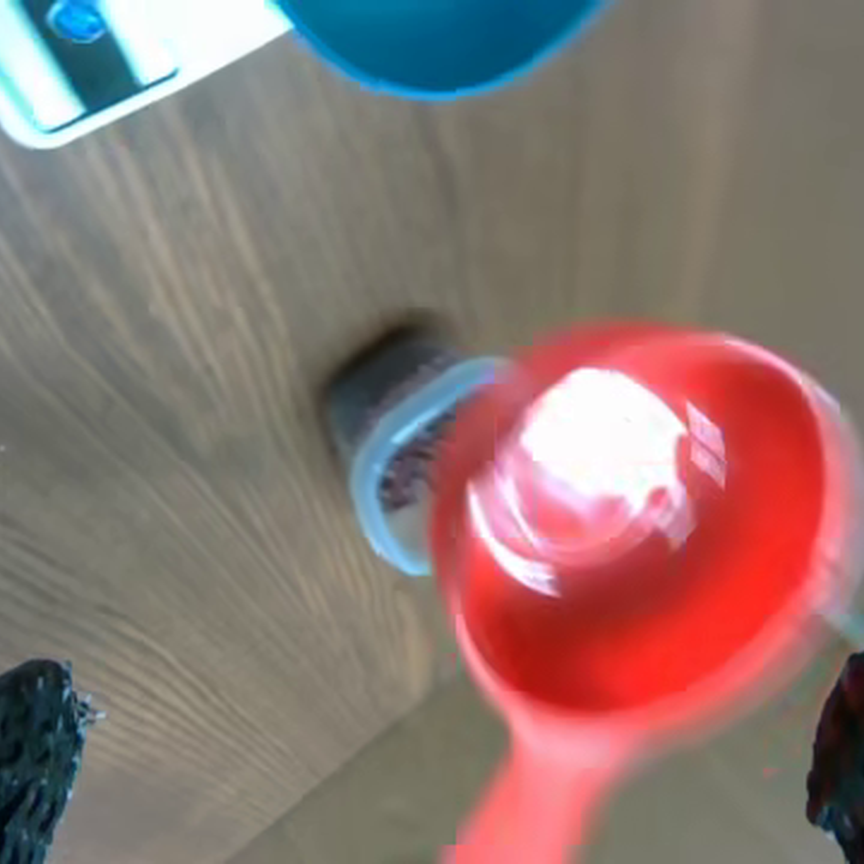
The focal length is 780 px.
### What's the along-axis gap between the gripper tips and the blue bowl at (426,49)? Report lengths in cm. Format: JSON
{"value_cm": 22.2}

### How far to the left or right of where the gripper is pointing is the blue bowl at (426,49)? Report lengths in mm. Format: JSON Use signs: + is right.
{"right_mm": -11}

